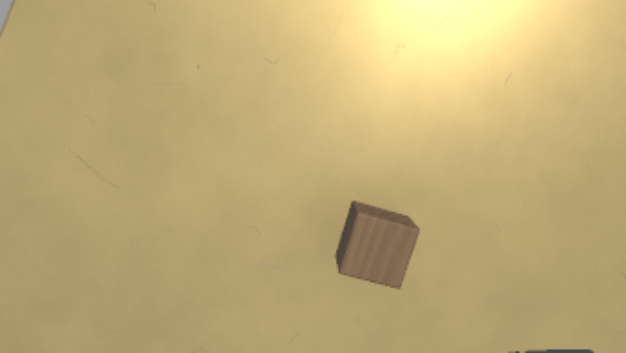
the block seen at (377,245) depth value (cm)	23
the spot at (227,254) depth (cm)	26
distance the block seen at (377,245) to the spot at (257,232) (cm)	6
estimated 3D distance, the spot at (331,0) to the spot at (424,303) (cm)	15
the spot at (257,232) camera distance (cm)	26
